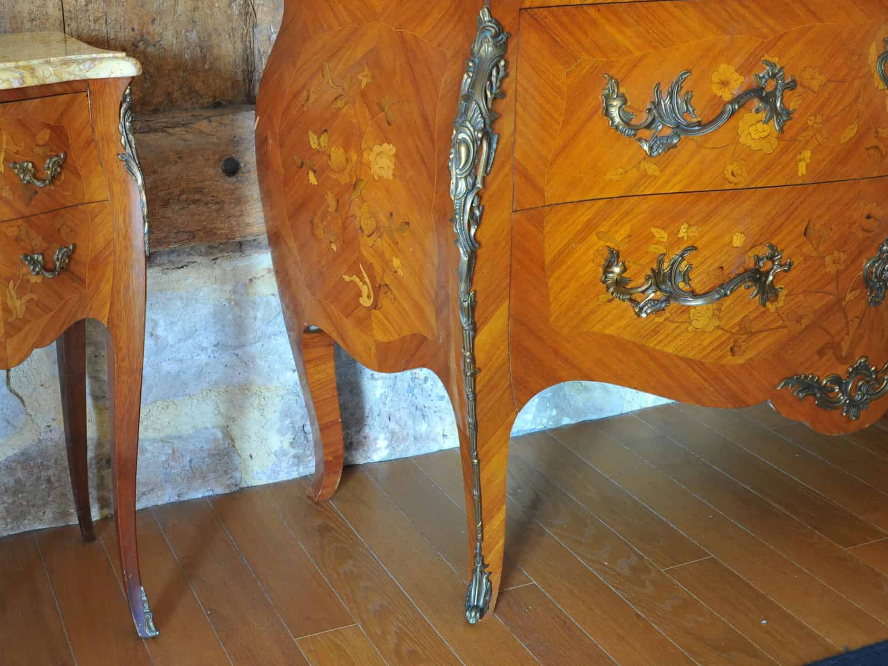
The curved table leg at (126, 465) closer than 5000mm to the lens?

Yes.

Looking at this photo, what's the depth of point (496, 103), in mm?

1799mm.

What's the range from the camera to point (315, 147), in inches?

81.9in.

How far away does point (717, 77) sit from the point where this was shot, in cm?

184.0cm.

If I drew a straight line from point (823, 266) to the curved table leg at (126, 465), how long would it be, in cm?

91.7cm.

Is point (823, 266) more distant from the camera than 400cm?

No.

